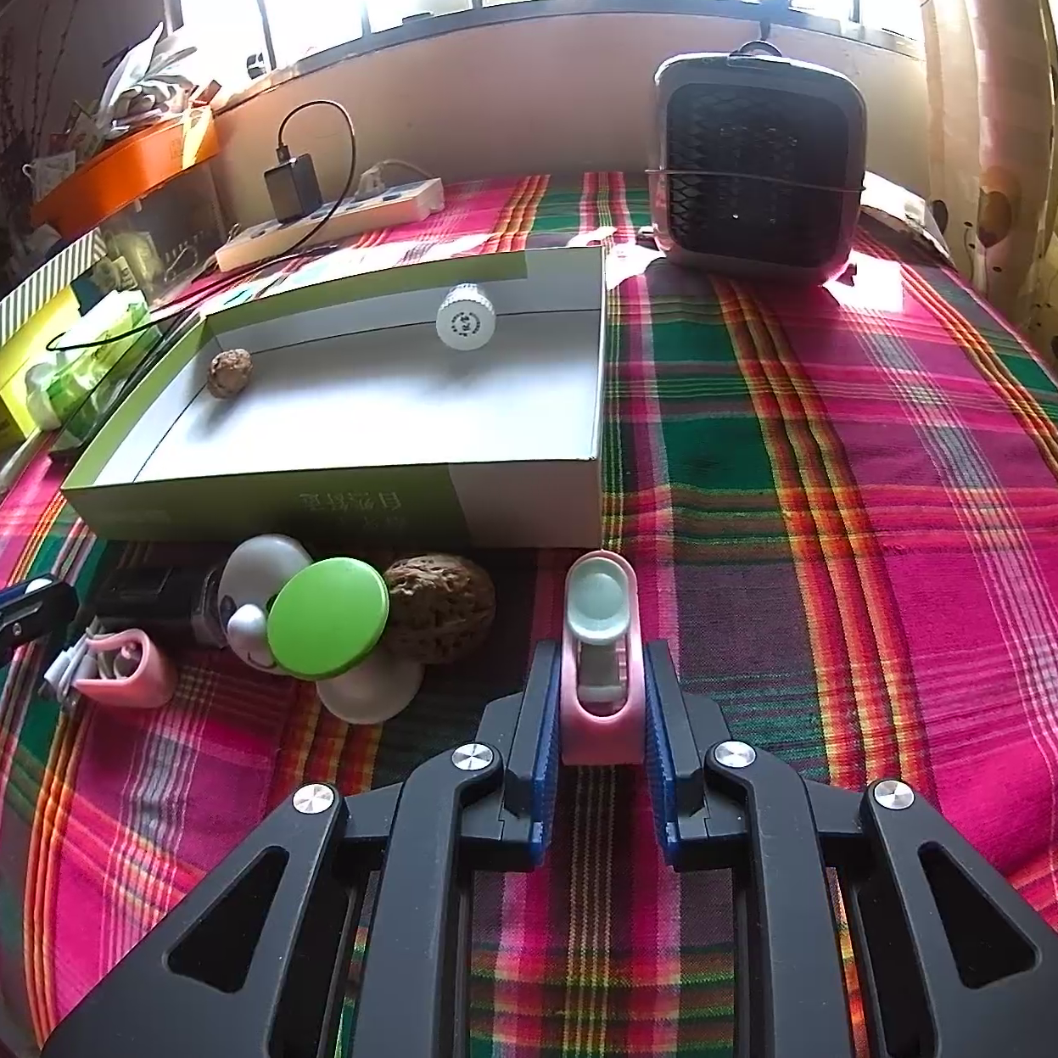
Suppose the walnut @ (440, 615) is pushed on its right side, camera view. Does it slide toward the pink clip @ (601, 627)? no
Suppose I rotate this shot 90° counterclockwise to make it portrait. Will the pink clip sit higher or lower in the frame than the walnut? higher
